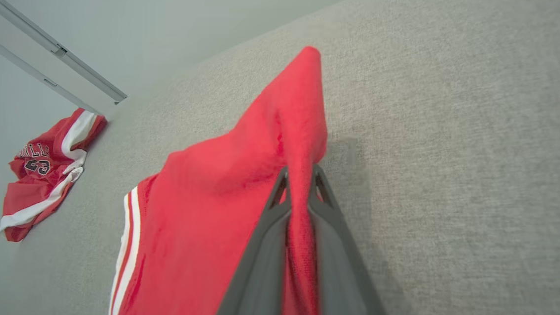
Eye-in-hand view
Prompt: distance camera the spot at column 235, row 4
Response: 639mm

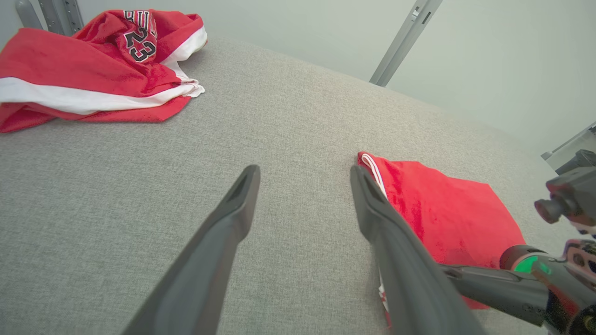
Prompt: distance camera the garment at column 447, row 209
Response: 264mm

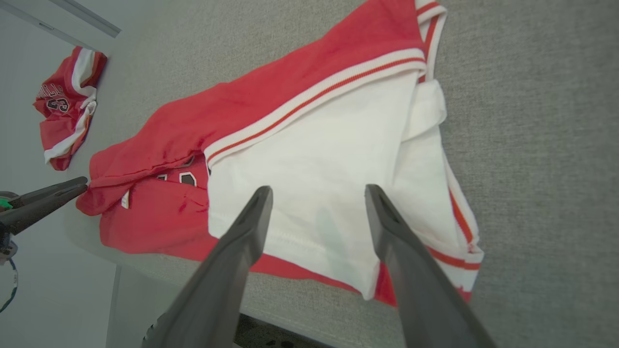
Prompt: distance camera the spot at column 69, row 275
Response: 746mm

